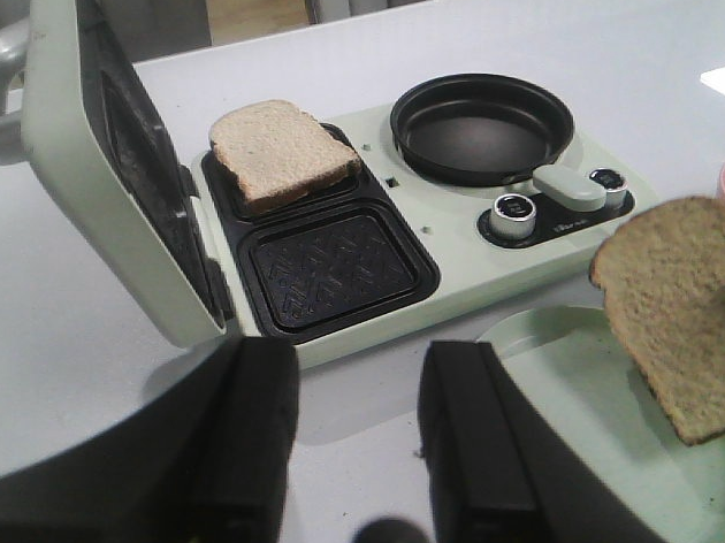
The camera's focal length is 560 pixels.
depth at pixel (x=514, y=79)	56.8 centimeters
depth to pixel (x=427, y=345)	43.9 centimeters
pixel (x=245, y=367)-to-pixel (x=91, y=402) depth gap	31.6 centimeters
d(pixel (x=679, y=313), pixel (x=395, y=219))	21.2 centimeters
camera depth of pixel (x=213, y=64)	77.5 centimeters
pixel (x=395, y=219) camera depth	45.9 centimeters
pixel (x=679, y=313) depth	33.5 centimeters
